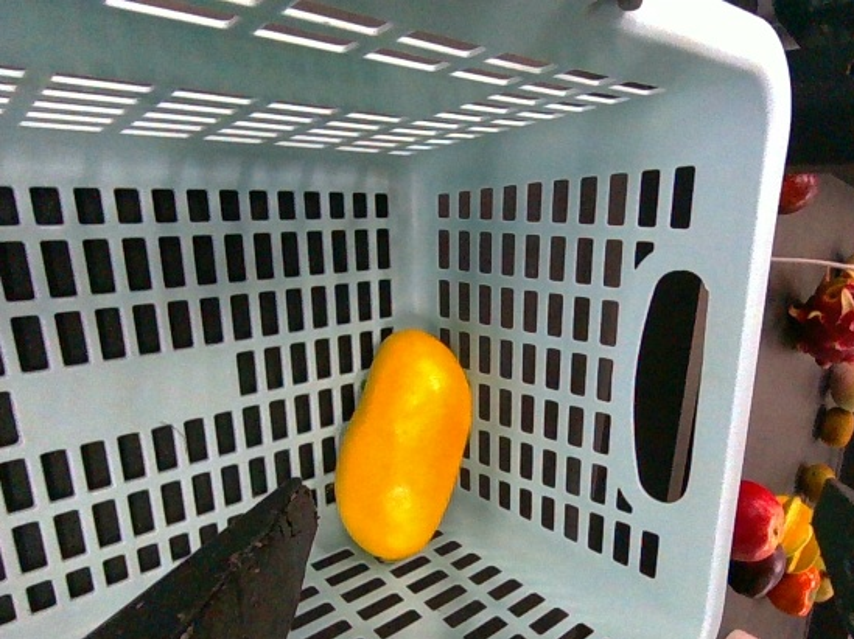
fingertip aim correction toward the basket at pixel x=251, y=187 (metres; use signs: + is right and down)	-0.124, -0.002
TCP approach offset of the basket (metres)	0.213
